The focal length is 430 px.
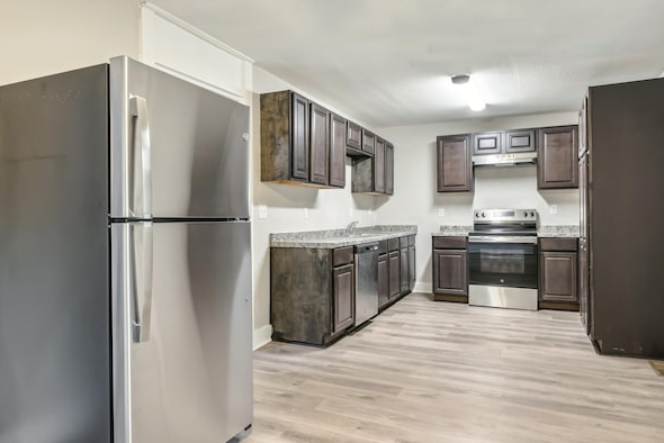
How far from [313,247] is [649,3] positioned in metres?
2.84

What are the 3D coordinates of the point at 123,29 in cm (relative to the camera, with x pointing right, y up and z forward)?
(-122, 113, 253)

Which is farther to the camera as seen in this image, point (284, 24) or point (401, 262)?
point (401, 262)

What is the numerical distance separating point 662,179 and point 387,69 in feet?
7.63

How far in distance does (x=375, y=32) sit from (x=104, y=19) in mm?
1699

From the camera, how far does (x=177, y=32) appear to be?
2.90 meters

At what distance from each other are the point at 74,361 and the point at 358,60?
294 cm

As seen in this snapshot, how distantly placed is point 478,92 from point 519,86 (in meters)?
0.40

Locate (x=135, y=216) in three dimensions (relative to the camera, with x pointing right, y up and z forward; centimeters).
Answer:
(-70, 2, 155)

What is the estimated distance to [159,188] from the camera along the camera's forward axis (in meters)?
1.66

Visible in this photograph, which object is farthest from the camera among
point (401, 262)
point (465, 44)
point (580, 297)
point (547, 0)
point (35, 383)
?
point (401, 262)

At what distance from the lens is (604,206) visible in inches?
133

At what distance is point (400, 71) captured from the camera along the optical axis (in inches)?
152

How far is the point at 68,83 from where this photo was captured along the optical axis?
1650 mm

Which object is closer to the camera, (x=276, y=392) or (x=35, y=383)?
(x=35, y=383)

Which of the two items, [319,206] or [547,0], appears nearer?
[547,0]

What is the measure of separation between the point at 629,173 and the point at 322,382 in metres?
2.82

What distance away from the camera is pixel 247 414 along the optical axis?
7.04 ft

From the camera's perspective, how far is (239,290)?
2053 mm

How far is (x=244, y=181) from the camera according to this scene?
2.10m

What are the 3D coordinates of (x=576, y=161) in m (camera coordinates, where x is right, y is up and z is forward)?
(2.92, 0.72, 5.10)

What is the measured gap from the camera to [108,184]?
156 cm

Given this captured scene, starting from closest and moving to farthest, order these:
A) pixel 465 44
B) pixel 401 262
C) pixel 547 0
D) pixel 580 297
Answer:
pixel 547 0 → pixel 465 44 → pixel 580 297 → pixel 401 262
